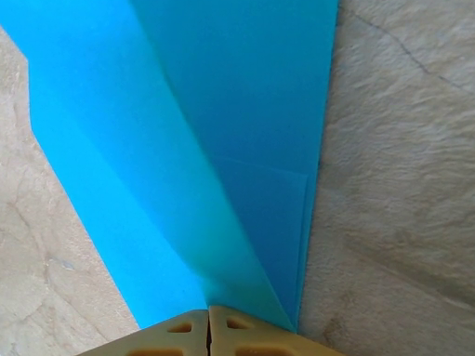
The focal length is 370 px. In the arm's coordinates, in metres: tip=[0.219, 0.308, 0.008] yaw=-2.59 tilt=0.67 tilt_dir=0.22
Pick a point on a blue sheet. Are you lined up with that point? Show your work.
Blue sheet: pixel (179, 82)
Spot straight below the gripper: (214, 322)
Offset right in the image ≈ -0.008 m
Offset up in the image ≈ 0.060 m
Image right, in the arm's axes = (cos(yaw), sin(yaw)) = (cos(-2.59), sin(-2.59)) = (-0.852, -0.524)
Image up, in the arm's axes = (-sin(yaw), cos(yaw)) = (0.524, -0.852)
Move = offset right · image right + offset up · image up = -0.008 · (-0.852, -0.524) + 0.060 · (0.524, -0.852) = (0.038, -0.047) m
Target = tip + move = (0.219, 0.308) + (0.038, -0.047) = (0.257, 0.261) m
Length of the move = √(0.038² + (-0.047)²) = 0.060 m
Lined up (within 0.02 m)? 0.060 ≥ 0.02, so no
